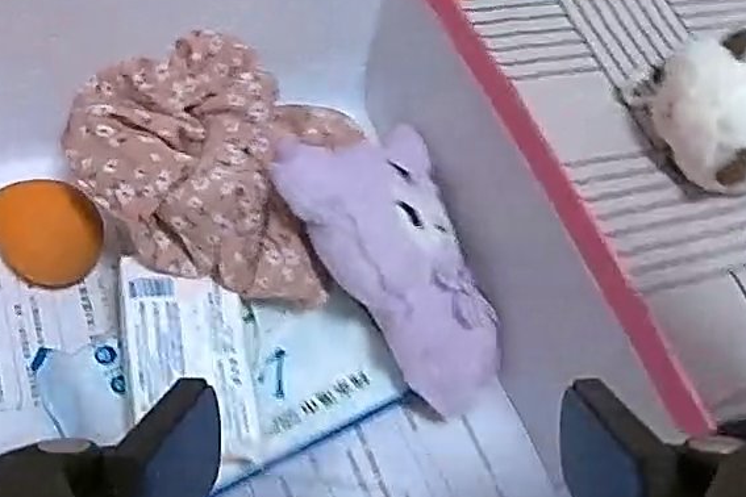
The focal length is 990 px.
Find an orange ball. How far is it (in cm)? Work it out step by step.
Location: (45, 236)
Edge pixels: (46, 179), (46, 289)
Apparent size = 289 - 179 = 110 px
Actual size: about 4.1 cm
Distance = focal length * actual size / apparent size = 990 * 4.1 / 110 = 36.9 cm
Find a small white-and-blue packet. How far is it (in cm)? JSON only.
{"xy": [187, 347], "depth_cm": 31.1}
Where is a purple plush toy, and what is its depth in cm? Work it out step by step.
Location: (397, 255)
Edge pixels: (338, 147), (488, 388)
Apparent size = sqrt((488 - 338)^2 + (388 - 147)^2) = 284 px
Actual size: about 10.2 cm
Distance = focal length * actual size / apparent size = 990 * 10.2 / 284 = 35.6 cm
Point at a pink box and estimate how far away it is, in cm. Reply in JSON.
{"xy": [542, 170], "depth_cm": 30.6}
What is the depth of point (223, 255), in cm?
31.6
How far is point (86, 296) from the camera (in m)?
0.36
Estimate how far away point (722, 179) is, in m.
0.42
